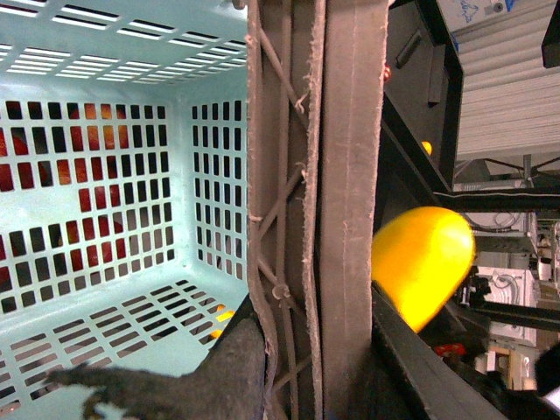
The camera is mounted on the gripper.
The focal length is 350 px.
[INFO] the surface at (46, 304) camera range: 310 millimeters
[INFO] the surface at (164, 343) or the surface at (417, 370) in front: the surface at (417, 370)
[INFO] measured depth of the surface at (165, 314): 329 millimeters
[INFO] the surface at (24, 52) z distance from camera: 208 millimeters
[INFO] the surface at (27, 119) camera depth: 280 millimeters
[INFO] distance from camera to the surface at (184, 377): 60 millimeters
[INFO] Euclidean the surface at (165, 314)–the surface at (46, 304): 104 millimeters
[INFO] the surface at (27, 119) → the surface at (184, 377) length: 307 millimeters
